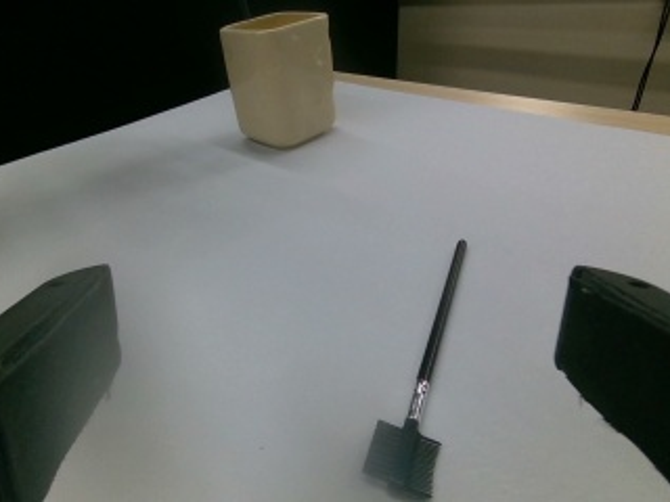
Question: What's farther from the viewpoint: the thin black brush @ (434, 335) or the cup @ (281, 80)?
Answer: cup

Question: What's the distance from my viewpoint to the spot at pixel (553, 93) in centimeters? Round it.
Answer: 144

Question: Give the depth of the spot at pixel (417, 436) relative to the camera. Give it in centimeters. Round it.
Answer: 18

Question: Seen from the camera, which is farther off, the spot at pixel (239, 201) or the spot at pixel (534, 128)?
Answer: spot at pixel (534, 128)

